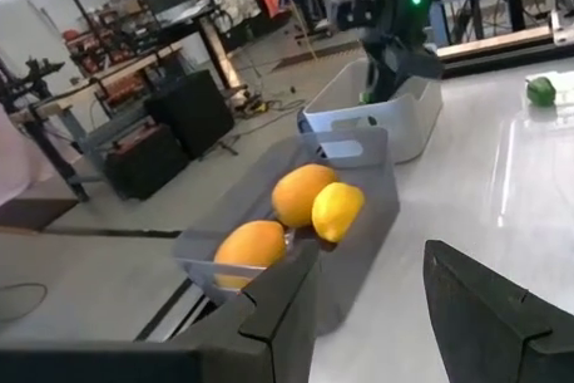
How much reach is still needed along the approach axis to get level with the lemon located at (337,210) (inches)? 9.5
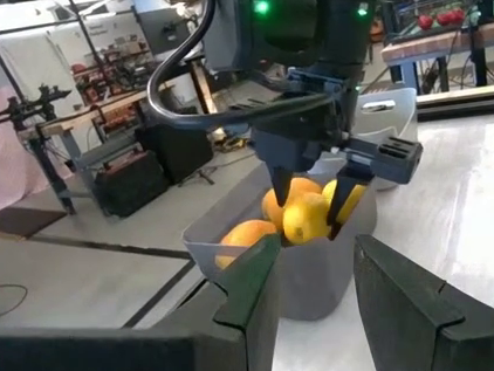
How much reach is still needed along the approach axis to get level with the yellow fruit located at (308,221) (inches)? 9.5
